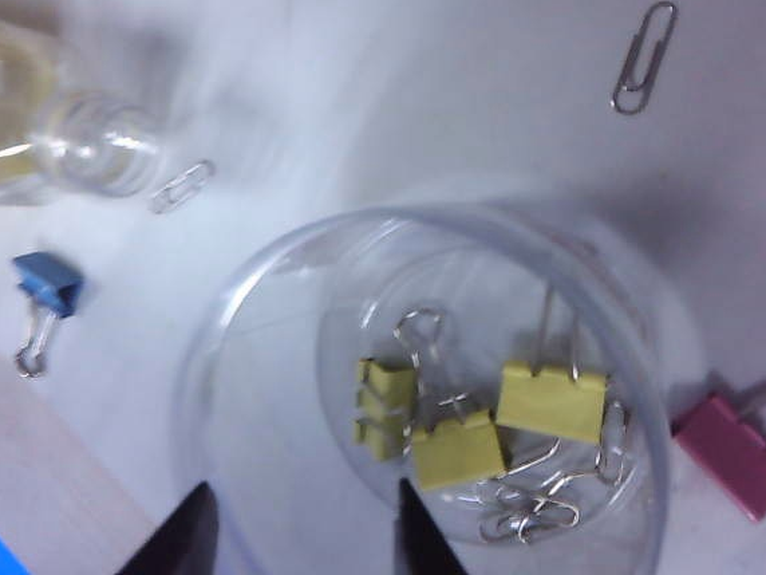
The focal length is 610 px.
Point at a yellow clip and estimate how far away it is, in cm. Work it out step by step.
Position in the image: (551, 404)
Opposite edges: (546, 433), (557, 367)
Apparent span = √((557 - 546)² + (433 - 367)²) = 67 px
Actual span ≈ 1.7 cm
Distance = focal length · actual span / apparent span = 610 · 1.7 / 67 = 15.5 cm
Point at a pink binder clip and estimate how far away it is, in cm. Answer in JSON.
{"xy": [723, 444], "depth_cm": 14.9}
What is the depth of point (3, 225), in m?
0.25
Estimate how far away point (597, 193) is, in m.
0.16
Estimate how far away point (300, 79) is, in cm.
19.3
